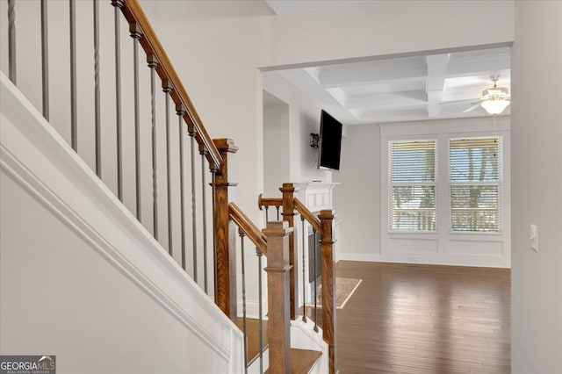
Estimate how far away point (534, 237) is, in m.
2.068
